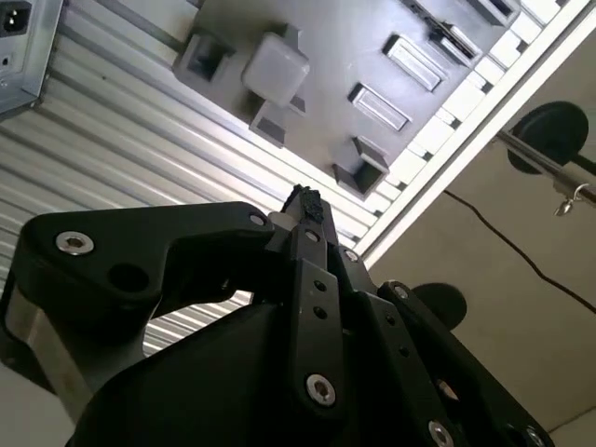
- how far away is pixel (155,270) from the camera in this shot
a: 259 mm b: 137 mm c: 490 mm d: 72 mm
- d: 72 mm
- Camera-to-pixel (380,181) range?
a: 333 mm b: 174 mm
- a: 333 mm
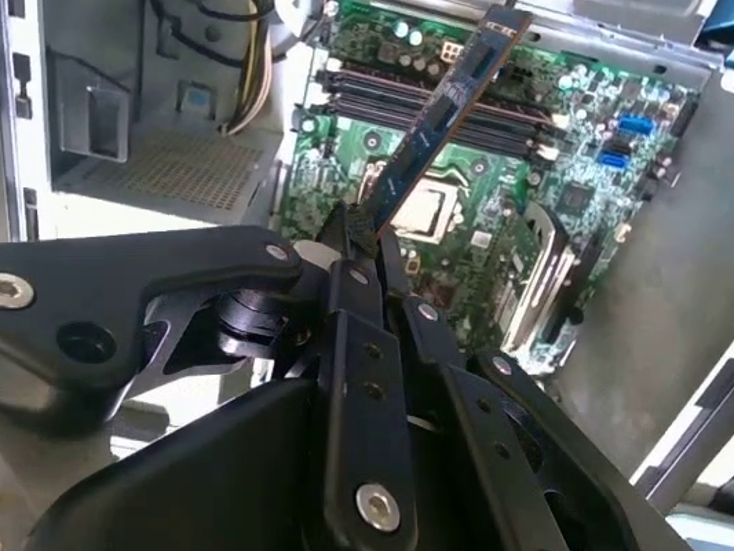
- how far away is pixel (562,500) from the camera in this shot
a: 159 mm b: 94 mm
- b: 94 mm
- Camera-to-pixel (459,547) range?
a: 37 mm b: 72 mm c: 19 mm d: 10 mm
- b: 72 mm
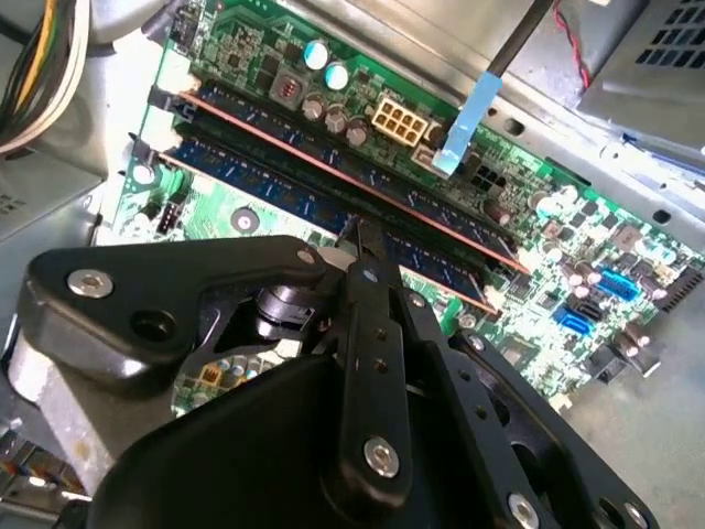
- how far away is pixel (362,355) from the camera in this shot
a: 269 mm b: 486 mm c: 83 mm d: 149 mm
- c: 83 mm
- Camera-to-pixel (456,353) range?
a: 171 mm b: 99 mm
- b: 99 mm
